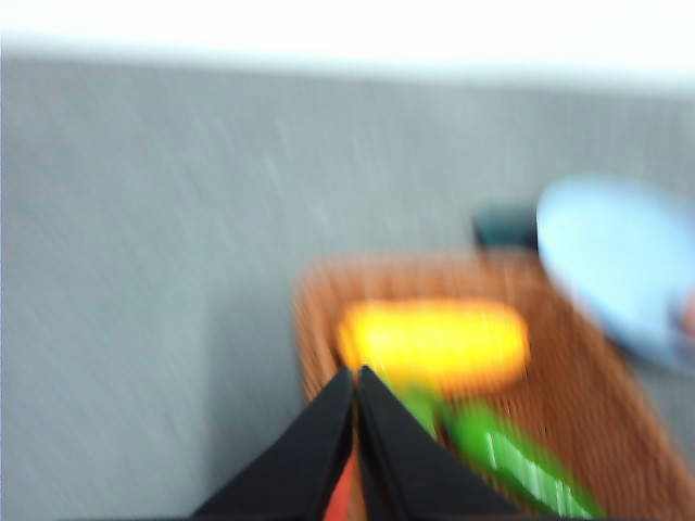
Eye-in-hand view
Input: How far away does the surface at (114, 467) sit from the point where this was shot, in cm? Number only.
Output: 30.1
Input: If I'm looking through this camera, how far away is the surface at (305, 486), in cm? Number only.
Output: 7.4
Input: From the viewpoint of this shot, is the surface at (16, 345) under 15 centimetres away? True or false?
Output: false
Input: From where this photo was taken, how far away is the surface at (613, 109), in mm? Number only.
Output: 861
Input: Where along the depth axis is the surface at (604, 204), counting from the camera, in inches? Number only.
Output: 22.6
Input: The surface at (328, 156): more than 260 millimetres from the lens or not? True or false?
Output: true
